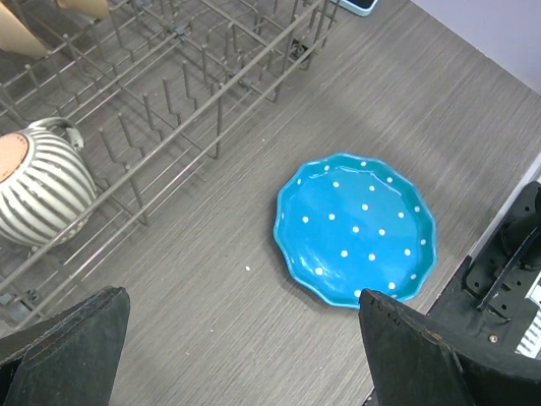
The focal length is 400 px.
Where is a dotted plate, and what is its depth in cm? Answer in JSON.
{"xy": [356, 228], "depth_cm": 47.8}
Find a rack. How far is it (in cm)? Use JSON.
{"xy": [160, 80], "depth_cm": 52.0}
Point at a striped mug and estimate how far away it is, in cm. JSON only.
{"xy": [28, 183], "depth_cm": 31.2}
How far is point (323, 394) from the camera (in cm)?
42.1
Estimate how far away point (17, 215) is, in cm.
31.5
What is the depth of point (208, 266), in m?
0.45
